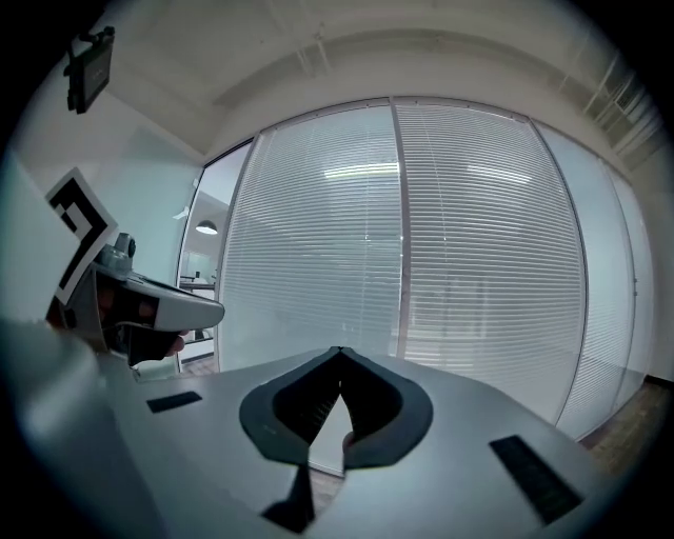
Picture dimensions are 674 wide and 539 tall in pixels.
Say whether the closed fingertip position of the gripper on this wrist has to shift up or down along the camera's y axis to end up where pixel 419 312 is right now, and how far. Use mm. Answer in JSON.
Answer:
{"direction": "down", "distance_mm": 118}

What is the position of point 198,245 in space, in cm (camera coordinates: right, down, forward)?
(-139.3, -21.6, 128.7)

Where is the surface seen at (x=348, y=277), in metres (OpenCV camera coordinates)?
(0.043, 0.042, 0.665)

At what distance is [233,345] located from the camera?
2.585 feet

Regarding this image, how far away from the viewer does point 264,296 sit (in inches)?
30.25

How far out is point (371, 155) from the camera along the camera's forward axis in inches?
28.42

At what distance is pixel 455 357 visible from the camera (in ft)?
1.591

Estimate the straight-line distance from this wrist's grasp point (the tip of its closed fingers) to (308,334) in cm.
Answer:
62.9

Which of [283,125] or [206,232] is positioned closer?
[283,125]

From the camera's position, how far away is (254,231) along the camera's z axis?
856mm

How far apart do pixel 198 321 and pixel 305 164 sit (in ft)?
3.163

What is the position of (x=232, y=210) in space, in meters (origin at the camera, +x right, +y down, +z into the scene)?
(-0.727, -0.396, 0.945)

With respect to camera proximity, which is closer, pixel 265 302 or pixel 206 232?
pixel 265 302

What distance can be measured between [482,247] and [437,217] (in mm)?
230

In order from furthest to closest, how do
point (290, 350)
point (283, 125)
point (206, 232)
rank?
point (206, 232) → point (283, 125) → point (290, 350)

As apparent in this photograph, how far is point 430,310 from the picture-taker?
21.63 inches

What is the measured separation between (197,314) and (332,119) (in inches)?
50.30

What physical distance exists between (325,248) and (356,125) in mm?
807

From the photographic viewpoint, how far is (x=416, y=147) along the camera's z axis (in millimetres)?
660

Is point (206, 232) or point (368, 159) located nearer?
point (368, 159)

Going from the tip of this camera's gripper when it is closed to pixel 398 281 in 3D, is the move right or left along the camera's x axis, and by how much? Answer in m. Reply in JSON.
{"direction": "right", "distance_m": 0.243}

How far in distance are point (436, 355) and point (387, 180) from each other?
78.0cm

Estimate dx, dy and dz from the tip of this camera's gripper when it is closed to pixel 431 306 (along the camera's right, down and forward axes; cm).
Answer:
(36.4, 9.8, 44.3)

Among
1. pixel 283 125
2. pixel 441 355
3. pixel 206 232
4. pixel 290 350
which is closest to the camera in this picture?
pixel 441 355

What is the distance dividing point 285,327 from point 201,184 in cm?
186.3

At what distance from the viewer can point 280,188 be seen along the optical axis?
2.788 feet

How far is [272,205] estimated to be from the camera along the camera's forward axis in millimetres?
846
